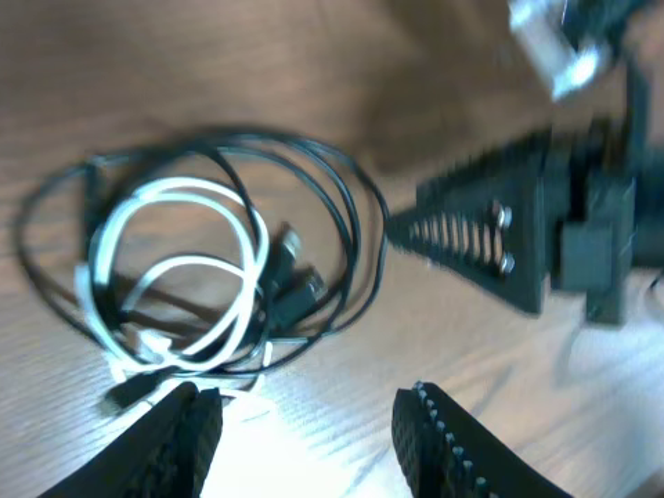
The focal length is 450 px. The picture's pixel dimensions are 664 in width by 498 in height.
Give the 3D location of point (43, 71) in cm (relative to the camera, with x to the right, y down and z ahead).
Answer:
(-14.9, -9.2, 22.3)

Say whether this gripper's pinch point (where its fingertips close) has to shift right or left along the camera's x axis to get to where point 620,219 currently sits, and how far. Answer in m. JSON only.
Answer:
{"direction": "right", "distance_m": 0.108}

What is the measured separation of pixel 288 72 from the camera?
0.913ft

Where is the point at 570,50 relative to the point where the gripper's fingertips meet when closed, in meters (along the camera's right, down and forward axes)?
(0.096, -0.109, 0.079)

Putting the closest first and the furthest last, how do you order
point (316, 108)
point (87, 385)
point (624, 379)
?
1. point (87, 385)
2. point (316, 108)
3. point (624, 379)

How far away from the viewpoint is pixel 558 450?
1.211ft

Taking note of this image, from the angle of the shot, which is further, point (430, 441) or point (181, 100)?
point (181, 100)

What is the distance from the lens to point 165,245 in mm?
246

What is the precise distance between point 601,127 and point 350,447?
231mm

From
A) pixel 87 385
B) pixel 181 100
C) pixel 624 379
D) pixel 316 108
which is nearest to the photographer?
pixel 87 385

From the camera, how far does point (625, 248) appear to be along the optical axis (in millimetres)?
171

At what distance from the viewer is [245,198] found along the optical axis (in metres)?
0.26

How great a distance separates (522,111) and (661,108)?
6.88 inches

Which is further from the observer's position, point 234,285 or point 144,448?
point 234,285

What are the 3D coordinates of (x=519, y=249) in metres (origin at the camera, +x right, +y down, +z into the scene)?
(0.075, 0.000, 0.183)

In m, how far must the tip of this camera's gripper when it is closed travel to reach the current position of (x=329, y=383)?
0.20

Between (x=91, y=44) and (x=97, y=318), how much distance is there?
0.15m

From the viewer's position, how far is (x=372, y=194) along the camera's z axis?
0.988 ft

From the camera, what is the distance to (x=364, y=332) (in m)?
0.30

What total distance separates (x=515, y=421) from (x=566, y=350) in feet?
0.24

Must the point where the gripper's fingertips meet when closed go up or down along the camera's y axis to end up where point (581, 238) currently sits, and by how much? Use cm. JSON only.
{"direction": "up", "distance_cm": 3.8}

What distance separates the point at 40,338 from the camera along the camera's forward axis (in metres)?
0.22

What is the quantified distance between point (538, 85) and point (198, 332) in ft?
1.05

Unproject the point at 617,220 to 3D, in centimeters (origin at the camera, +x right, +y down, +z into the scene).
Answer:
(10.1, -1.0, 16.3)

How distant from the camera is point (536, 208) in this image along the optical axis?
17.0 centimetres

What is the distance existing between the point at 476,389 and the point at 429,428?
0.939 ft

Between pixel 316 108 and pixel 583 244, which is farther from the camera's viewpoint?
pixel 316 108
